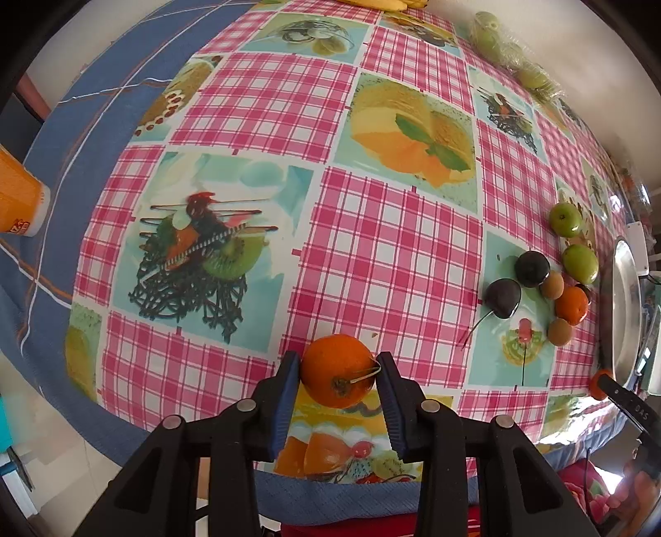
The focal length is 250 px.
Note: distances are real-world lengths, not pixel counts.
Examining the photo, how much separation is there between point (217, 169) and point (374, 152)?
0.347 ft

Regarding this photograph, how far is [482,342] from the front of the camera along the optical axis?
151 mm

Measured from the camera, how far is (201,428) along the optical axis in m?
0.07

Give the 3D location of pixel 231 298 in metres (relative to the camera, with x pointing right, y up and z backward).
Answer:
(-0.059, -0.004, -0.137)

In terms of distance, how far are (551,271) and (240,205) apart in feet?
0.79

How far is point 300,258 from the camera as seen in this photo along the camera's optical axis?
0.14m

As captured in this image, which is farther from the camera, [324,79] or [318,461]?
[324,79]

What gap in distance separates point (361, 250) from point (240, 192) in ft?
0.27

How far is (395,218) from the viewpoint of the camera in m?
0.15

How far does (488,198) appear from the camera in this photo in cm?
16.0

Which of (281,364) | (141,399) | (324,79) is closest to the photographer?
(281,364)

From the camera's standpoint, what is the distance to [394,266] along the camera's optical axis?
148mm

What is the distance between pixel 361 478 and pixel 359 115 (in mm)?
254

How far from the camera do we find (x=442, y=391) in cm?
14.5

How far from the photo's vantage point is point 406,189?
153 mm

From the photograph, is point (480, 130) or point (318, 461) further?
point (480, 130)

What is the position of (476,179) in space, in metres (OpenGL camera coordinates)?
(0.109, 0.086, -0.160)
